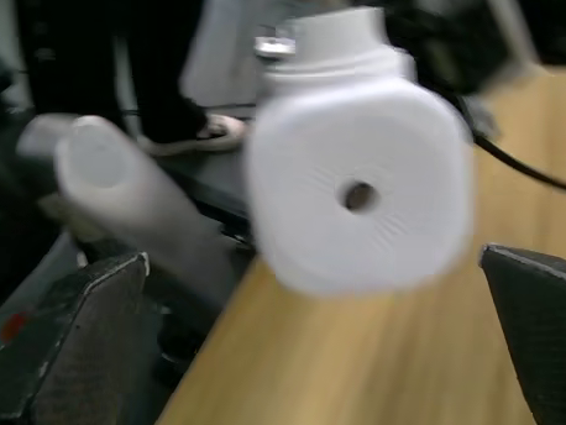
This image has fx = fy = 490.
> What's the straight distance from the spot at pixel (333, 324) over to the spot at pixel (431, 391)? (Unit: mm)
They're about 73 millimeters apart.
> What's the distance from my viewpoint to the spot at pixel (549, 379)? (Unit: mm)
78 millimeters.
> Work out how far the spot at pixel (108, 183) is from the camera's viewpoint. (Unit: mm)
Its depth is about 372 millimeters.
> Distance, the spot at pixel (549, 379) to the spot at pixel (367, 403)? (Unit: mm)
It comes to 230 millimeters.
> In this picture, how far from the camera is the spot at pixel (431, 391)? (Unit: mm)
Maybe 300 millimeters.
> Where along the depth axis is the spot at pixel (185, 215), counting from the camera? (Unit: mm)
Roughly 445 millimeters from the viewpoint.
